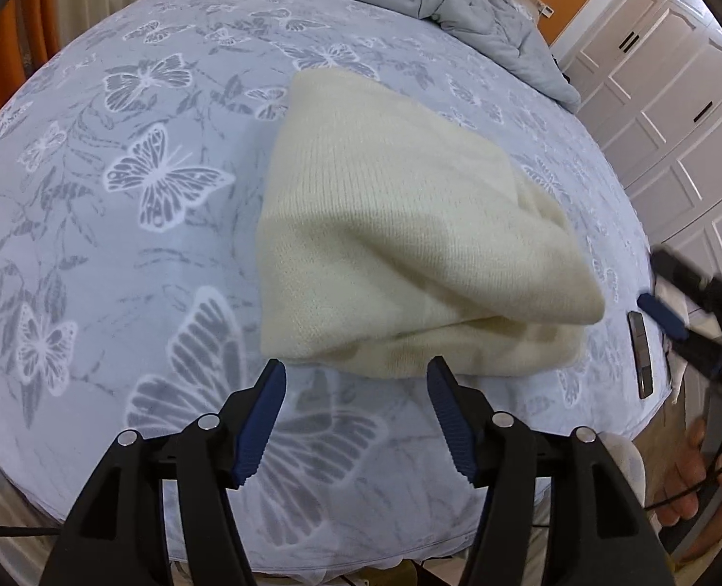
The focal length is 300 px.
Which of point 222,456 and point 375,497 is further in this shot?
point 375,497

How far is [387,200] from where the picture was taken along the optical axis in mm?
127

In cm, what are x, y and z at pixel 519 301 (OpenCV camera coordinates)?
(8.2, 0.5, 13.9)

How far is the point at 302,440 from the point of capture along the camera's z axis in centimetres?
15.8

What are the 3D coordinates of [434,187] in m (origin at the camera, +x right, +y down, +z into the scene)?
(0.036, -0.051, 0.137)

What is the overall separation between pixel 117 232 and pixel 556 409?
401 millimetres

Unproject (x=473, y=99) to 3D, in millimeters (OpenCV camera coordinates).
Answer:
(212, -356, 441)

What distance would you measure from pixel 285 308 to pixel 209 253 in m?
0.086

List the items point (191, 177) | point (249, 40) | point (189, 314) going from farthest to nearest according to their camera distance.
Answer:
point (249, 40) > point (191, 177) > point (189, 314)

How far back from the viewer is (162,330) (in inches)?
5.95

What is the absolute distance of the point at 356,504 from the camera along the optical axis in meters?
0.152

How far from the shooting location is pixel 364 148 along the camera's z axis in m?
0.146

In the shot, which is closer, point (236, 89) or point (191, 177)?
point (191, 177)

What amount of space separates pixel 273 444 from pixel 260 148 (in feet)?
0.743

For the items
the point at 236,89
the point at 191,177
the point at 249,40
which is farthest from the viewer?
the point at 249,40

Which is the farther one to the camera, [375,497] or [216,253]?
[216,253]

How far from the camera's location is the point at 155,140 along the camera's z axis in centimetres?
19.2

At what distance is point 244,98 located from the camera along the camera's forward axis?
24.4 cm

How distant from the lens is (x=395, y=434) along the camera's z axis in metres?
0.178

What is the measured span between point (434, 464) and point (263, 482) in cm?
11.3

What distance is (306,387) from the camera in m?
0.171

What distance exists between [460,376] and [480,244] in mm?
118

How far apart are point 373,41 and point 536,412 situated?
2.064ft
